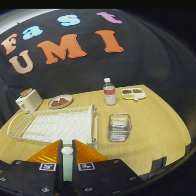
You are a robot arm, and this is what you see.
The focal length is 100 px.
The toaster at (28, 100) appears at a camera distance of 56.8cm.
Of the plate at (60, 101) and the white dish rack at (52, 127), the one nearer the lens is the white dish rack.
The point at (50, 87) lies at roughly 80.3cm from the camera.
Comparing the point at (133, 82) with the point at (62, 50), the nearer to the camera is the point at (62, 50).
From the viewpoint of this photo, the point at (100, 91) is 78.6cm away.
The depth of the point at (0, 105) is 68.2cm.
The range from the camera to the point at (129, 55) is 69.7cm.
